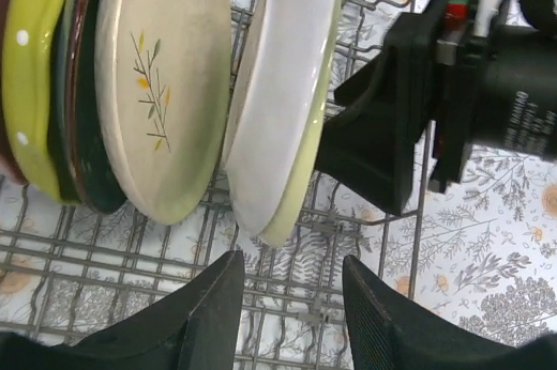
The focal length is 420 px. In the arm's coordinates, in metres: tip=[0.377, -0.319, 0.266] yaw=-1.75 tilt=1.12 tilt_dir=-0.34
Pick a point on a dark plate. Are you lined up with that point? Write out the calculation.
Dark plate: at (101, 193)
Spot straight below the gripper: (205, 288)
Gap right in the image ≈ -0.078 m
Gap up in the image ≈ 0.050 m
Image right, in the arm's axes = (cos(yaw), sin(yaw)) = (cos(-1.75), sin(-1.75)) = (-0.178, -0.984)
Image up, in the arm's axes = (-sin(yaw), cos(yaw)) = (0.984, -0.178)
Move = gap right × image right + gap up × image up = -0.078 × (-0.178, -0.984) + 0.050 × (0.984, -0.178) = (0.063, 0.068) m
New position = tip + move = (0.377, -0.319) + (0.063, 0.068) = (0.440, -0.251) m
Distance to move = √(0.063² + 0.068²) = 0.093 m
Lined up (within 0.02 m)? 0.093 ≥ 0.02, so no
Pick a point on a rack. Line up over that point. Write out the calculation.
Rack: at (53, 273)
Spot straight below the gripper: (205, 288)
Gap right in the image ≈ -0.120 m
Gap up in the image ≈ 0.008 m
Image right, in the arm's axes = (cos(yaw), sin(yaw)) = (cos(-1.75), sin(-1.75)) = (-0.178, -0.984)
Image up, in the arm's axes = (-sin(yaw), cos(yaw)) = (0.984, -0.178)
Move = gap right × image right + gap up × image up = -0.120 × (-0.178, -0.984) + 0.008 × (0.984, -0.178) = (0.029, 0.117) m
New position = tip + move = (0.377, -0.319) + (0.029, 0.117) = (0.406, -0.202) m
Distance to move = √(0.029² + 0.117²) = 0.121 m
Lined up already (within 0.02 m)? 0.121 ≥ 0.02, so no
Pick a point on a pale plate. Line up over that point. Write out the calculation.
Pale plate: at (163, 45)
Spot straight below the gripper: (205, 288)
Gap right in the image ≈ -0.051 m
Gap up in the image ≈ 0.140 m
Image right, in the arm's axes = (cos(yaw), sin(yaw)) = (cos(-1.75), sin(-1.75)) = (-0.178, -0.984)
Image up, in the arm's axes = (-sin(yaw), cos(yaw)) = (0.984, -0.178)
Move = gap right × image right + gap up × image up = -0.051 × (-0.178, -0.984) + 0.140 × (0.984, -0.178) = (0.147, 0.025) m
New position = tip + move = (0.377, -0.319) + (0.147, 0.025) = (0.524, -0.294) m
Distance to move = √(0.147² + 0.025²) = 0.149 m
Lined up already (within 0.02 m)? 0.149 ≥ 0.02, so no
